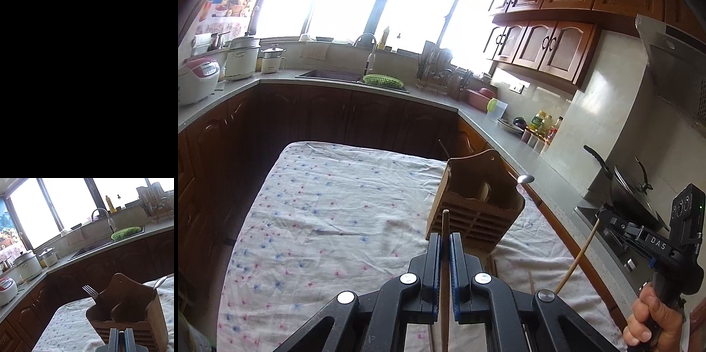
The segment joining pixel (109, 289) and the brown slatted wooden utensil holder at (131, 313) has a length of 0.07 metres.
Relative to the camera, pixel (89, 280) sits at a depth of 1.55 metres.
The brown slatted wooden utensil holder at (131, 313) lies at roughly 0.28 metres from the camera.
In camera coordinates, pixel (109, 289) has a depth of 0.34 metres.
The camera sees pixel (147, 224) at a depth of 1.61 metres.
Comparing pixel (147, 289) with pixel (165, 219), the nearer to the camera is pixel (147, 289).
